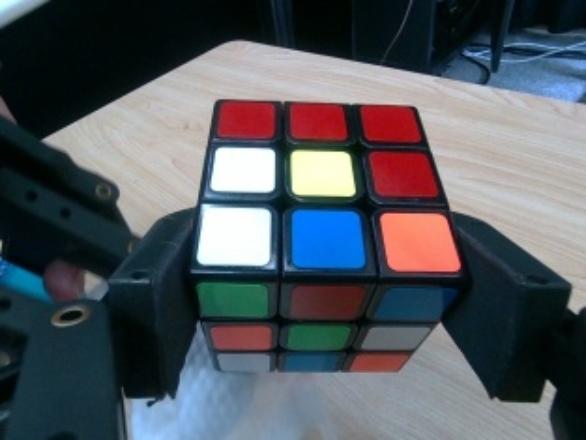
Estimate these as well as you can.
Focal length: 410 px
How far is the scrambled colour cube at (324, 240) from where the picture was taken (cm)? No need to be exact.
8 centimetres.
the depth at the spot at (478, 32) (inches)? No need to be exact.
70 inches.
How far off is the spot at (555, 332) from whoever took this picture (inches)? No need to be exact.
3 inches.
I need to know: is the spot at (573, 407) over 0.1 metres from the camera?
No.
